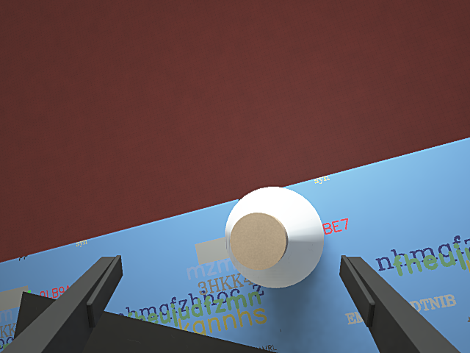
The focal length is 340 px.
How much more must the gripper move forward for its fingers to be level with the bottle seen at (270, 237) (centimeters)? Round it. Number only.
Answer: 2
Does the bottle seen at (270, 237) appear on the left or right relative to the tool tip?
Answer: right
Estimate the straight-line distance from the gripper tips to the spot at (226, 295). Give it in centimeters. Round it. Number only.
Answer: 24
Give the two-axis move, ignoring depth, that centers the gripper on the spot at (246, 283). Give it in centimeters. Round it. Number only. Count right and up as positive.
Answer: [2, -14]
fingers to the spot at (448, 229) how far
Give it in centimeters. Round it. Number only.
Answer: 28
